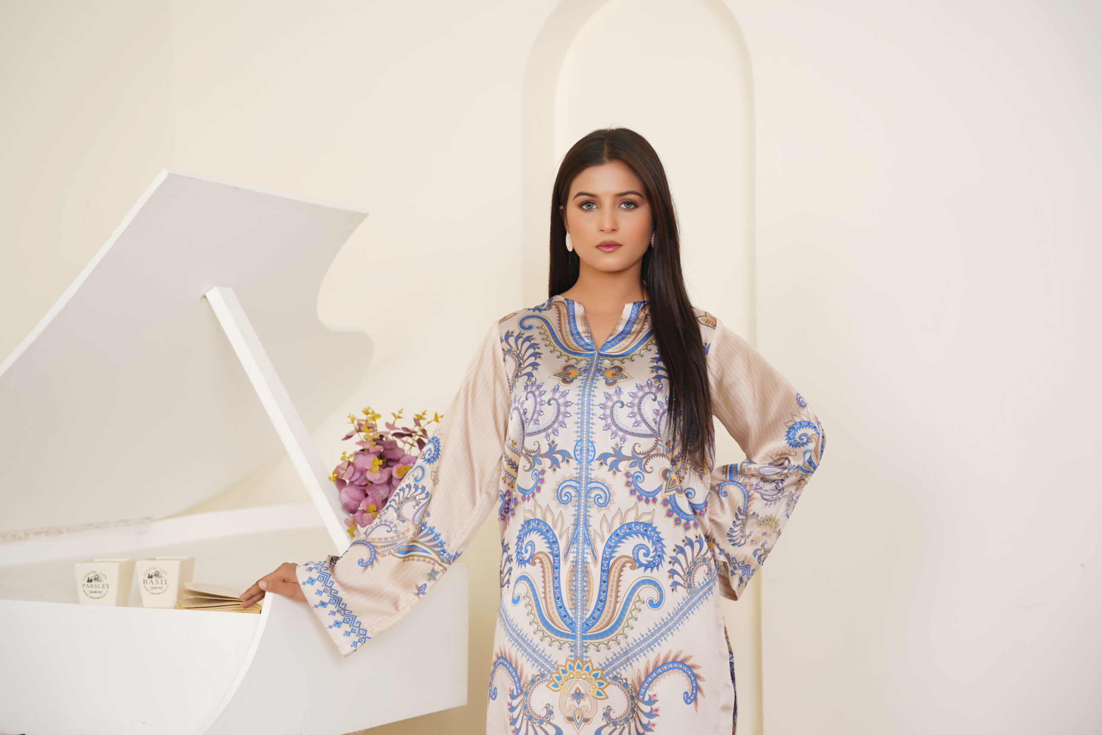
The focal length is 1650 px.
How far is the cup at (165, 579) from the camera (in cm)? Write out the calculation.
Edges: (136, 572), (193, 572)
Real size ≈ 8.7 cm
Size in pixels = 193 - 136 = 57 px
Distance from the camera = focal length * real size / size in pixels = 1650 * 8.7 / 57 = 251.8 cm
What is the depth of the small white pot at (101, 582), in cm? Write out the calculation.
Edges: (75, 579), (132, 579)
Real size ≈ 8.5 cm
Size in pixels = 132 - 75 = 57 px
Distance from the camera = focal length * real size / size in pixels = 1650 * 8.5 / 57 = 246.1 cm
